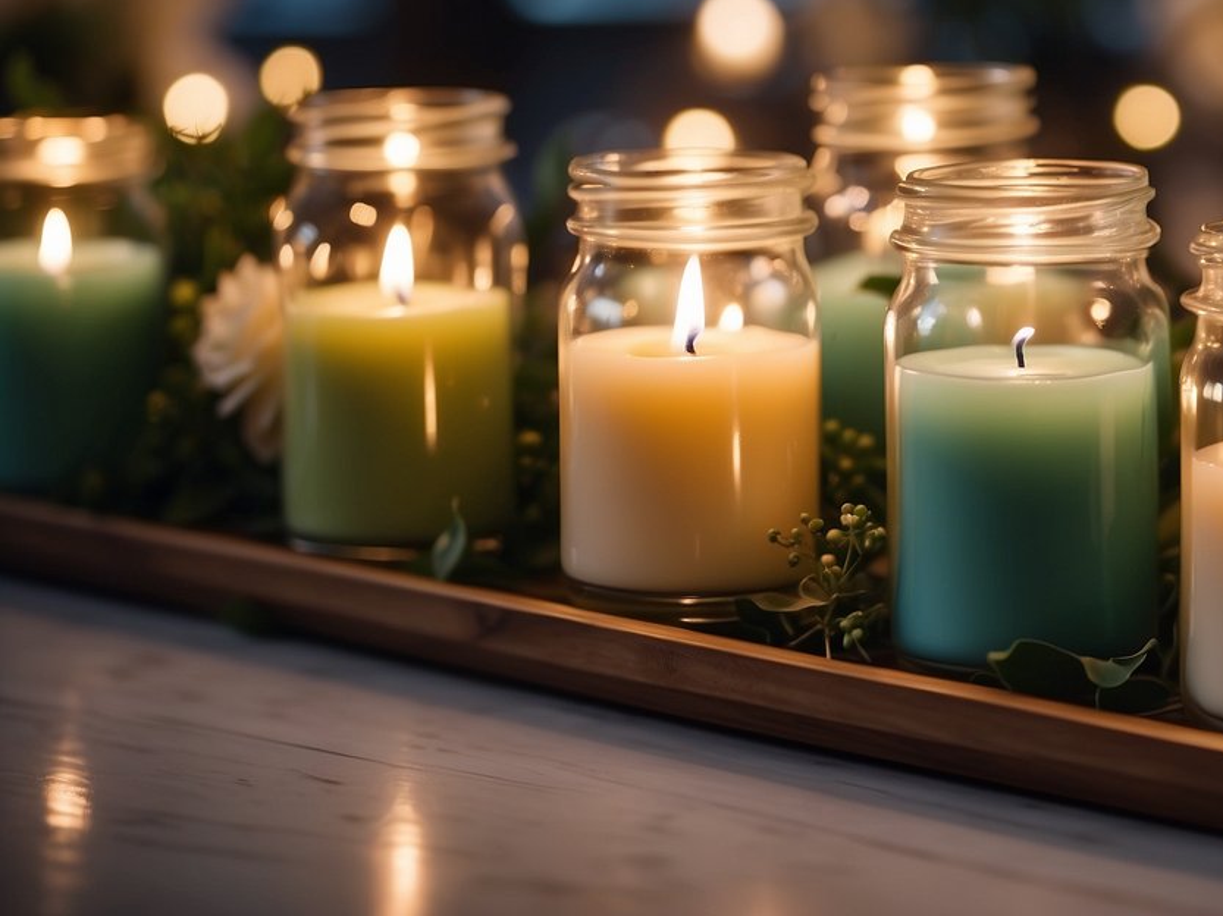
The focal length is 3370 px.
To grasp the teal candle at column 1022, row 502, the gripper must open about 2.6 inches.
